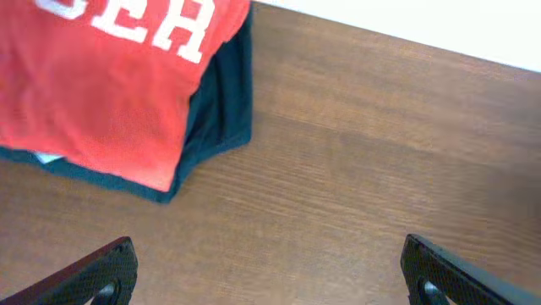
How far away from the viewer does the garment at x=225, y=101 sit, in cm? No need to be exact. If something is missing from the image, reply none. It's roughly 29 centimeters from the lens.
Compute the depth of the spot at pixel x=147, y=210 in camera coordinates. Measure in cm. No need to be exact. Approximately 27 centimeters.
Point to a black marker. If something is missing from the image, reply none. none
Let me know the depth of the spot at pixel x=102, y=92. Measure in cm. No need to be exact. Close to 18 centimeters.
